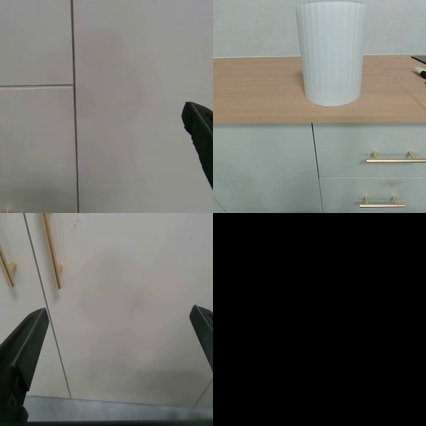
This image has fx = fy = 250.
Work out how far the surface at [114, 39] is from the camera's viewpoint. approx. 293 millimetres
What's the depth of the surface at [104, 148] in this frame? approx. 424 millimetres
Need to know the nearer one: the surface at [167, 190] or the surface at [156, 141]. the surface at [156, 141]
Which is farther out, the surface at [120, 26] or the surface at [74, 118]? the surface at [74, 118]
How far is it from the surface at [114, 39] over to the surface at [114, 24]? approx. 18 millimetres
